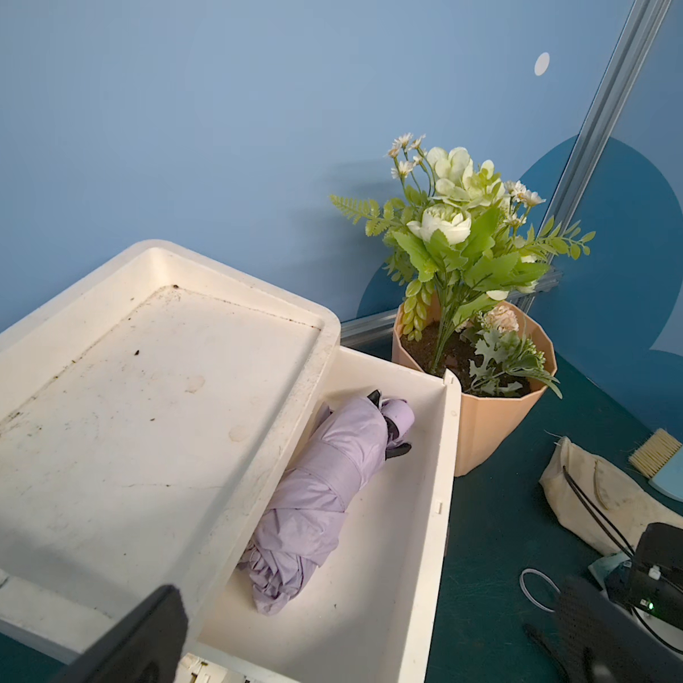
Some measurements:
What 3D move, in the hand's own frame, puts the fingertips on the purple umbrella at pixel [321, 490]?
left: 3.3cm, then down: 9.8cm, then forward: 12.8cm
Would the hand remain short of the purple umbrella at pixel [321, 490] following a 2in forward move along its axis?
yes
